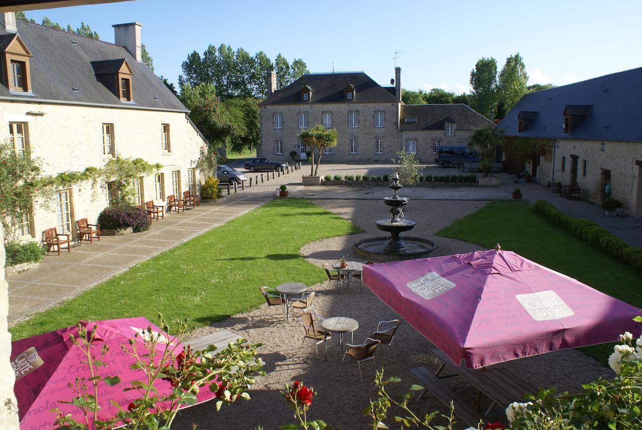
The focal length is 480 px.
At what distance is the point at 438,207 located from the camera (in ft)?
84.1

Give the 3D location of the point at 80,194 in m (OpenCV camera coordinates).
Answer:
(-9.21, -0.77, 18.53)

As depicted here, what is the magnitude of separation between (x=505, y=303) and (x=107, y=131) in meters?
18.9

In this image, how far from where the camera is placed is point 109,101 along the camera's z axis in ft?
67.6

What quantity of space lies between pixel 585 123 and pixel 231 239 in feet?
73.6

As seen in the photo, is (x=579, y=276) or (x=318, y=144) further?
(x=318, y=144)

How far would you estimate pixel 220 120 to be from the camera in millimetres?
43656

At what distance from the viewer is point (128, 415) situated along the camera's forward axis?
259 centimetres

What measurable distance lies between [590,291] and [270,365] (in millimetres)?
5470

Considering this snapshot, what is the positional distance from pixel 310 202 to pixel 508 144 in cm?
2032

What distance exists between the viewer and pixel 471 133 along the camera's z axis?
49.1 meters

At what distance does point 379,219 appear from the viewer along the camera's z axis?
73.8 feet

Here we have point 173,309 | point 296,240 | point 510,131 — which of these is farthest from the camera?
point 510,131

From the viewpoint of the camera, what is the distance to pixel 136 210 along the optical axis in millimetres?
20234

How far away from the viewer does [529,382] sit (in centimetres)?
823

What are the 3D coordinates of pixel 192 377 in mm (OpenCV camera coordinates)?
(-810, 1024, 3061)

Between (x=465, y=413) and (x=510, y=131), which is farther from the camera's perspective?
(x=510, y=131)

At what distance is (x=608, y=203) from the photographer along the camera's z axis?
22.5 m

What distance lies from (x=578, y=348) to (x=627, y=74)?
954 inches

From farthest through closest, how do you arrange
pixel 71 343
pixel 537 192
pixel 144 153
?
pixel 537 192 → pixel 144 153 → pixel 71 343

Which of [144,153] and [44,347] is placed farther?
[144,153]

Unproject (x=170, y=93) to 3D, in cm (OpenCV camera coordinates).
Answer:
(-842, -681, 2705)

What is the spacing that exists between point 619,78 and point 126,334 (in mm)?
31106
